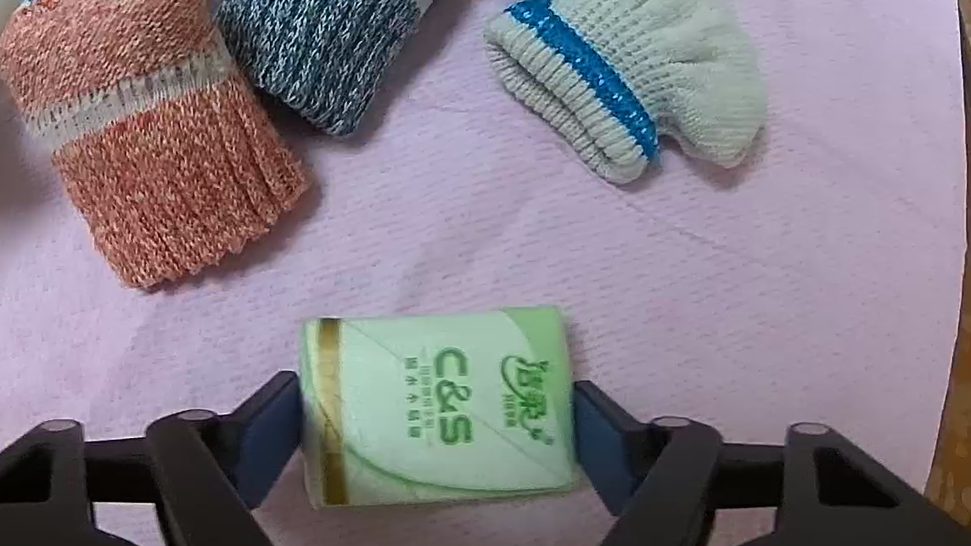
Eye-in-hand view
1. Along whichever side is longest, how long is the green-and-white tissue pack at (418, 409)? Roughly is fine. Reply in plain English.
About 56 millimeters, I think.
2. I want to know how far the green-and-white tissue pack at (418, 409) is from the camera. Roughly is fine. Reply in plain English.
Around 127 millimeters.
3. More than 20 millimeters wide: is that true of the green-and-white tissue pack at (418, 409)? Write 1 for yes and 0 for no.
1
